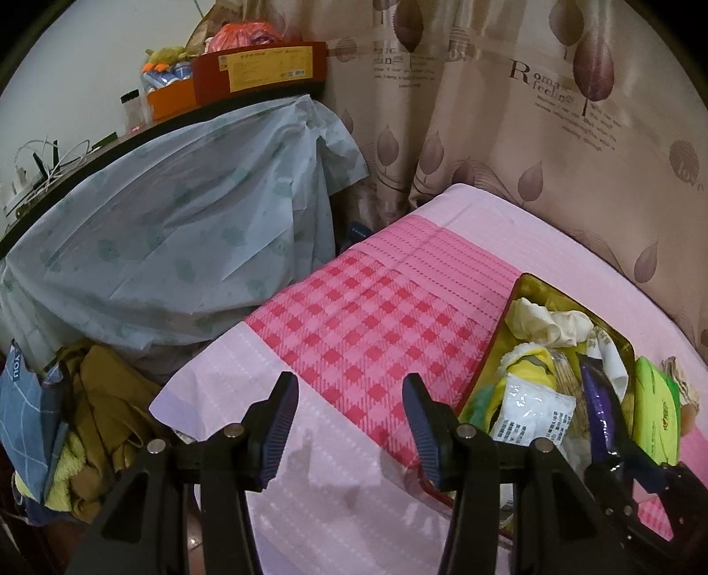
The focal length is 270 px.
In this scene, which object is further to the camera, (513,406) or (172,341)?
(172,341)

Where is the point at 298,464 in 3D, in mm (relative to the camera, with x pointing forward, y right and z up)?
(175, -38, -122)

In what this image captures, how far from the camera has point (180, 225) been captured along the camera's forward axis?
52.6cm

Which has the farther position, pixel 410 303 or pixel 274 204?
pixel 274 204

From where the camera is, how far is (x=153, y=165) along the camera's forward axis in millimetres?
393

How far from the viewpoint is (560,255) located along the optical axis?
0.352 metres

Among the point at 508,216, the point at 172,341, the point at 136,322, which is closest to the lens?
the point at 508,216

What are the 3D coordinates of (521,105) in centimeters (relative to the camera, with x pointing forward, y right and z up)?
(32.1, 31.8, 36.3)

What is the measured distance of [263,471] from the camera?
0.211 ft

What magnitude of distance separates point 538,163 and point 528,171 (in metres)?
0.031

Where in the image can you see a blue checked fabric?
(27, 425)

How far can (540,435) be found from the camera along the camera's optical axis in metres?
0.125

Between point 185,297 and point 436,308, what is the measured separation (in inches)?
22.90

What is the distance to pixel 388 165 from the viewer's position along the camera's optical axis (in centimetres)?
52.9

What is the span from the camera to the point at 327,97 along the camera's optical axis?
2.025 feet

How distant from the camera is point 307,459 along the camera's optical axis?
7.02 inches

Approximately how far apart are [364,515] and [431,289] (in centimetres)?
23.5

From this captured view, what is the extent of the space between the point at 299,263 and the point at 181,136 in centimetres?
48.2
